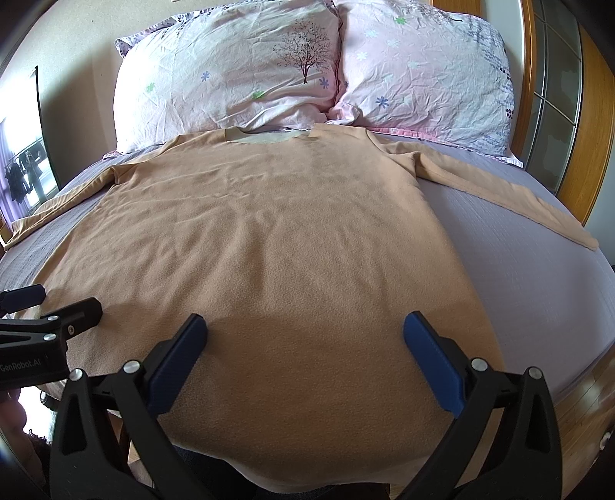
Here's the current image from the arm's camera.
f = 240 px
Prompt: From where this photo was taken, how far away is the spot at [148, 372]?
Response: about 0.059 metres

Prompt: is the spot at [408, 423] nearer to camera compared to the spot at [186, 181]
Reply YES or NO.
Response: YES

Prompt: What's the z-distance of the spot at [206, 422] from the camera?
Response: about 0.073 metres

Prompt: I need to know which is nearer the camera, the spot at [433, 85] or the spot at [276, 444].
Response: the spot at [276, 444]

Prompt: What's the camera's distance to the spot at [147, 386]?
Response: about 0.054 metres

Prompt: I want to know how far the spot at [148, 372] is from the spot at [276, 444].
Response: about 0.056 metres

